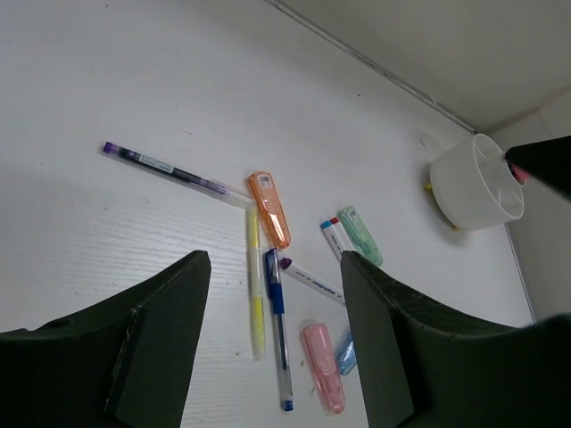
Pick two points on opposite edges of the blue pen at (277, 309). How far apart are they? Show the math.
Physical size ≈ 14.6 cm
Opposite edges: (270, 250), (289, 410)
Size in pixels = √((289 − 270)² + (410 − 250)²) = 161 px
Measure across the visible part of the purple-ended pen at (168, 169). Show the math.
Physical size ≈ 14.4 cm
Opposite edges: (104, 144), (252, 203)
Size in pixels = √((252 − 104)² + (203 − 144)²) = 159 px
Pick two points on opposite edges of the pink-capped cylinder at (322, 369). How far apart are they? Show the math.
Physical size ≈ 2.5 cm
Opposite edges: (311, 373), (336, 366)
Size in pixels = √((336 − 311)² + (373 − 366)²) = 26 px
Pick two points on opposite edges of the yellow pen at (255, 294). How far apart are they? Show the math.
Physical size ≈ 14.6 cm
Opposite edges: (251, 206), (259, 358)
Size in pixels = √((259 − 251)² + (358 − 206)²) = 152 px
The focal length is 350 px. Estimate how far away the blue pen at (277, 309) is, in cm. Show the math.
Distance = focal length × physical size / size in pixels = 350 × 14.6 / 161 = 31.7 cm
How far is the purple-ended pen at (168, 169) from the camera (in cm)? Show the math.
Distance = focal length × physical size / size in pixels = 350 × 14.4 / 159 = 31.7 cm
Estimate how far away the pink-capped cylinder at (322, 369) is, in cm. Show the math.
Distance = focal length × physical size / size in pixels = 350 × 2.5 / 26 = 33.7 cm
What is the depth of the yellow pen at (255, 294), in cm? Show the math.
Distance = focal length × physical size / size in pixels = 350 × 14.6 / 152 = 33.6 cm
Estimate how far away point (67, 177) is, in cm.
26.8
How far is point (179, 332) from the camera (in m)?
0.108
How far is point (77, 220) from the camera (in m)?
0.262
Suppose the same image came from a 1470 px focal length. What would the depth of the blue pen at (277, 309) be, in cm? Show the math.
Distance = focal length × physical size / size in pixels = 1470 × 14.6 / 161 = 133.3 cm
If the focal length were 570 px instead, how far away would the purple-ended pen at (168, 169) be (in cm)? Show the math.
Distance = focal length × physical size / size in pixels = 570 × 14.4 / 159 = 51.6 cm
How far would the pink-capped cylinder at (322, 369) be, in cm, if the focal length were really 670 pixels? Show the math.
Distance = focal length × physical size / size in pixels = 670 × 2.5 / 26 = 64.4 cm
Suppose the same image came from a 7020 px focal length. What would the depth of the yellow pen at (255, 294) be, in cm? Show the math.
Distance = focal length × physical size / size in pixels = 7020 × 14.6 / 152 = 674.3 cm
